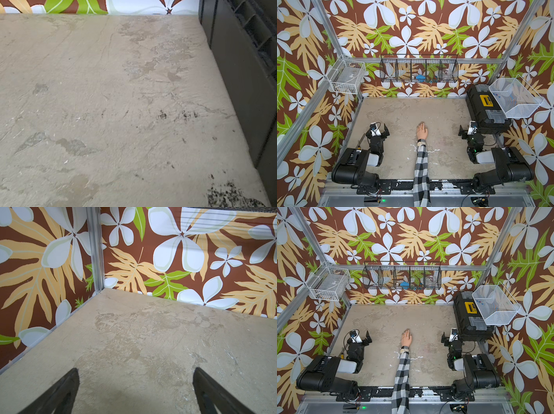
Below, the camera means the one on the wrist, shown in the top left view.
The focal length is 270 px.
Pixel (240, 201) is less than 40 cm from camera, true?
Yes.

Are the camera and pixel (276, 129) more than 30 cm apart?
No.

Tell me the distance between the camera and pixel (255, 51). [cm] Round it.
18

What distance separates pixel (255, 51) from pixel (254, 5) (cm)? Round it.
5

From where this photo was taken, how far away is pixel (254, 5) (cm)? Round it.
21

how much behind pixel (258, 140) is pixel (238, 133)
[cm] Round it.
5

Work out how far pixel (258, 140) is from pixel (238, 133). [cm] Round it.
5

please estimate depth for pixel (143, 177)
[cm] Round it.
23

